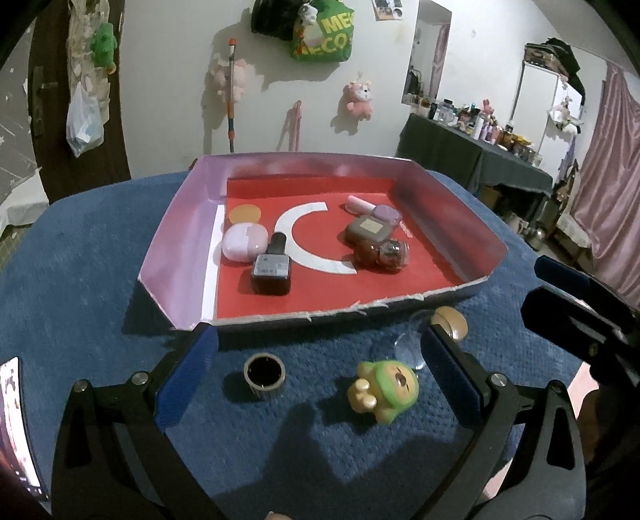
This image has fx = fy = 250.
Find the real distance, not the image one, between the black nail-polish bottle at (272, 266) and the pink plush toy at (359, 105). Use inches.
55 in

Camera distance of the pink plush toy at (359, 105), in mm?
1243 mm

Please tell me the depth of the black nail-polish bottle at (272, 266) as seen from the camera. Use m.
0.21 m

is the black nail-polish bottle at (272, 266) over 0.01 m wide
yes

